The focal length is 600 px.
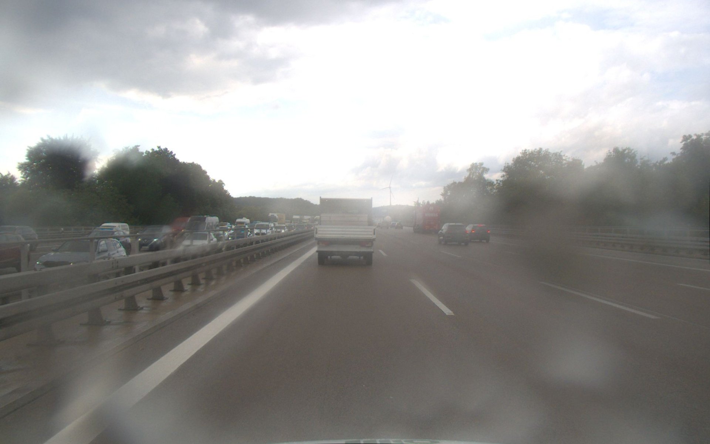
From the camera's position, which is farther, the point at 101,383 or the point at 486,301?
the point at 486,301

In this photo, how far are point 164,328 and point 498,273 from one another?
12.4 m

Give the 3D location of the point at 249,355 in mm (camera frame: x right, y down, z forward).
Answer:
(-1270, 1498, 6830)

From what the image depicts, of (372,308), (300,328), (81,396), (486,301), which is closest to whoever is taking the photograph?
(81,396)

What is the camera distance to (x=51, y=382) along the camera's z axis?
5.30 meters

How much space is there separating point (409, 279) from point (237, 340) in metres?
9.03

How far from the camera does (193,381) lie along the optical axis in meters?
5.64

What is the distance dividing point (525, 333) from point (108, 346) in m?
5.52

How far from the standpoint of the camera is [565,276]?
18.2 m

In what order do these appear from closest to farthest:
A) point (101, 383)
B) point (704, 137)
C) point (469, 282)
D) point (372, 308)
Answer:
1. point (101, 383)
2. point (372, 308)
3. point (469, 282)
4. point (704, 137)

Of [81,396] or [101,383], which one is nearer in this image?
[81,396]

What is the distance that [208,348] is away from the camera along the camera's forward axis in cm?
706

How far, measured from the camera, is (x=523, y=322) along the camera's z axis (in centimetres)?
934

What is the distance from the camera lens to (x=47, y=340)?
677 centimetres

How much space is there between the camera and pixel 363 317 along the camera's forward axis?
31.8 feet

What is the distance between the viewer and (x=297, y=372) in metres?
6.06

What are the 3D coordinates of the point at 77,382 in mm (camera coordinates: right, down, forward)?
(-2678, 1473, 5648)

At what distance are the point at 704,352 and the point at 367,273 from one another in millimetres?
11567

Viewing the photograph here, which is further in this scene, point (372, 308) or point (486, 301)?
point (486, 301)

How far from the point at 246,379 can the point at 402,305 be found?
5675mm

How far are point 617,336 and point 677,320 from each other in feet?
7.26

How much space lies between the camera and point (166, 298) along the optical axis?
35.5 ft

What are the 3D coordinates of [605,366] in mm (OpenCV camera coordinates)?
(2667, 1531, 6495)
